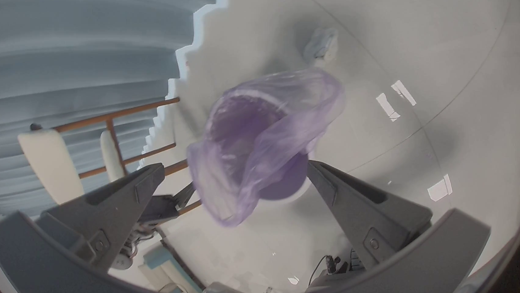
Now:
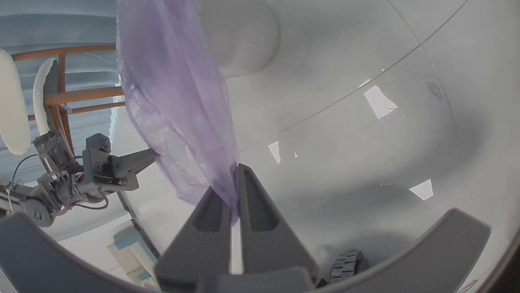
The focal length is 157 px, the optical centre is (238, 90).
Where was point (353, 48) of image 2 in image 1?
[374, 133]
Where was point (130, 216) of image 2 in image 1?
[160, 236]
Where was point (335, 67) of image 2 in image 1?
[361, 145]
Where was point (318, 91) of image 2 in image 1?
[348, 160]
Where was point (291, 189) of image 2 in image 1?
[328, 218]
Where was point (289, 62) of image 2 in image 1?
[329, 140]
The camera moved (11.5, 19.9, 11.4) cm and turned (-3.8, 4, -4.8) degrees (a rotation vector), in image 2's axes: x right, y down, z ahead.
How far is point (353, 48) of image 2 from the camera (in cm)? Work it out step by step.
In image 1: (374, 133)
Lens distortion: too large to triangulate
Estimated depth ≈ 24.9 cm
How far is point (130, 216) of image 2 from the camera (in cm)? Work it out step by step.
In image 1: (160, 236)
Lens distortion: too large to triangulate
Estimated depth ≈ 205.7 cm
